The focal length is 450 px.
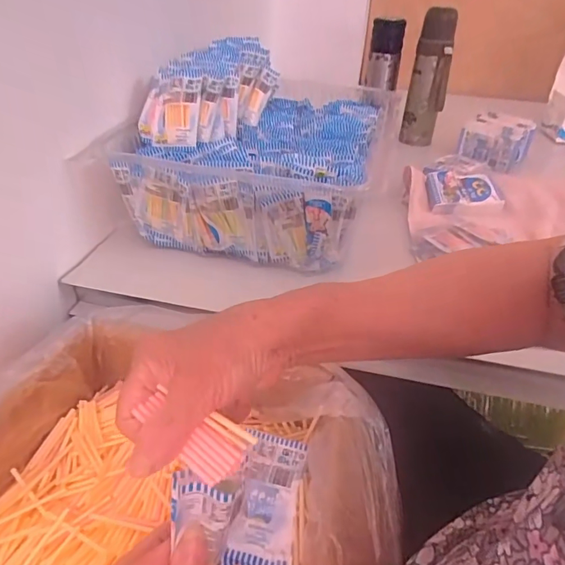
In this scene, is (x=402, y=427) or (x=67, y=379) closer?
(x=67, y=379)

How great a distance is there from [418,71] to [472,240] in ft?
1.57

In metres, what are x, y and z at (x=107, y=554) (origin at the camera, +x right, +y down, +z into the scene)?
(-0.129, 0.200, 0.330)

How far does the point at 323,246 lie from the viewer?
0.52 m

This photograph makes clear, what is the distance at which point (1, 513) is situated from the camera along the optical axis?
1.161 feet

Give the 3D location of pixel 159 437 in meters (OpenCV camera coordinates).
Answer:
(-0.065, 0.082, 0.238)

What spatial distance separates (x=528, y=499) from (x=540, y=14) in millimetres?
1339

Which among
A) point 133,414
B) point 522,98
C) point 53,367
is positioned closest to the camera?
point 133,414

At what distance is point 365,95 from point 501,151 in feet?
0.87

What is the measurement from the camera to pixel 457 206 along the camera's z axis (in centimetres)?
67.2

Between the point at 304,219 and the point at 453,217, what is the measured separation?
28.5 cm

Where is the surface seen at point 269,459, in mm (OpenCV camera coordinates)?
(-11, 152, 387)

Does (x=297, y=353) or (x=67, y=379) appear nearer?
(x=297, y=353)

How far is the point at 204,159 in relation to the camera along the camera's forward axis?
55.9cm

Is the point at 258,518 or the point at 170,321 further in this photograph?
the point at 170,321

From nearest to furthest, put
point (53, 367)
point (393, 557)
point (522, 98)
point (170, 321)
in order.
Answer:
point (393, 557) → point (53, 367) → point (170, 321) → point (522, 98)

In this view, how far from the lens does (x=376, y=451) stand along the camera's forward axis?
1.195ft

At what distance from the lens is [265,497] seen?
36.3 cm

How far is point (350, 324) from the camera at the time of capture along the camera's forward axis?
28.5 cm

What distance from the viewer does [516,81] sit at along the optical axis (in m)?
1.27

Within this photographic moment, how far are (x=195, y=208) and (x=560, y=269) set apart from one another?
37.2 cm

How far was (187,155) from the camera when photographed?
566 millimetres

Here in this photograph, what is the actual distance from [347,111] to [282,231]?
252mm
